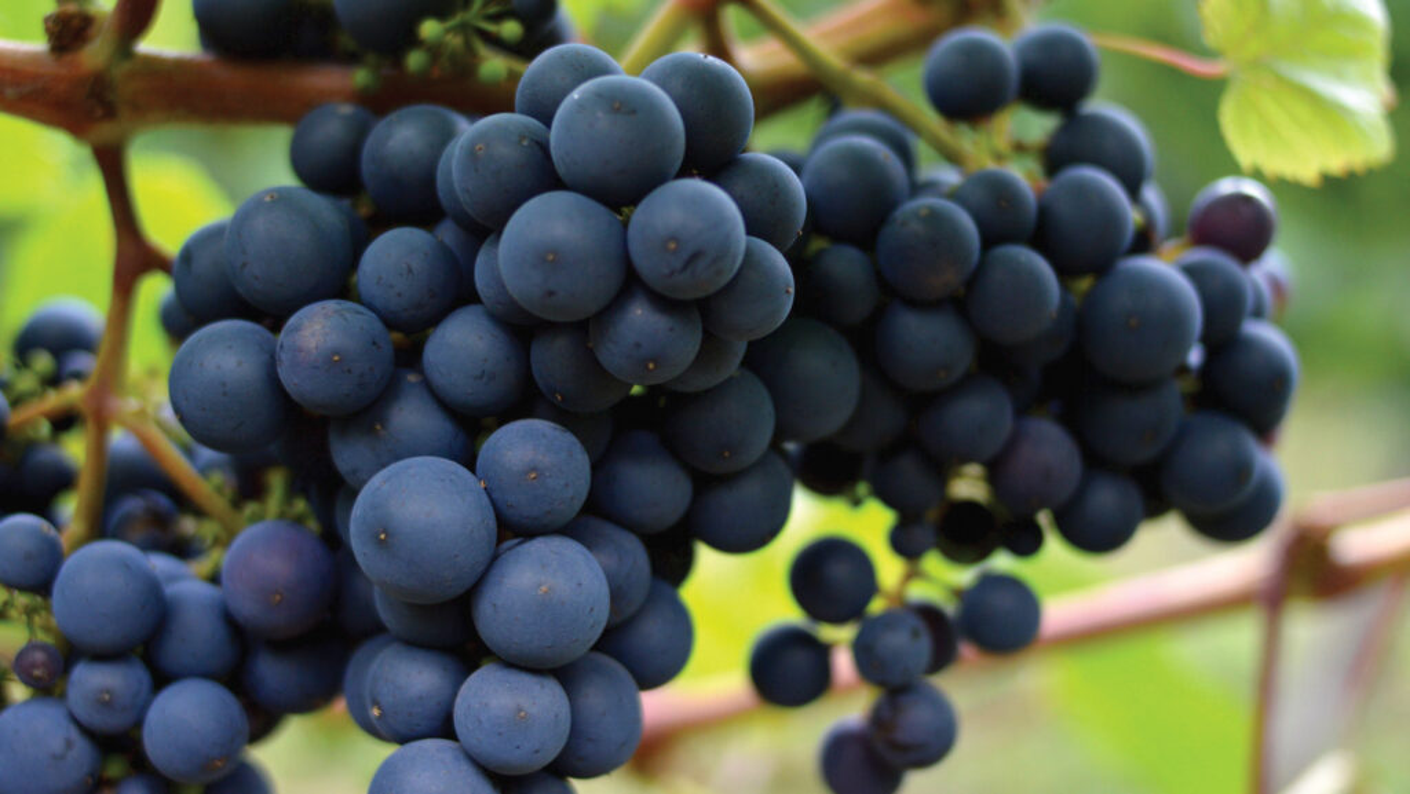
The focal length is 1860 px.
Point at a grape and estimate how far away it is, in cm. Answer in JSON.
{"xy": [423, 530], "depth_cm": 20.4}
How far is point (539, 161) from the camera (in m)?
0.208
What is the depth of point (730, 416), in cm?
22.1
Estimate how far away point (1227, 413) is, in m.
0.262
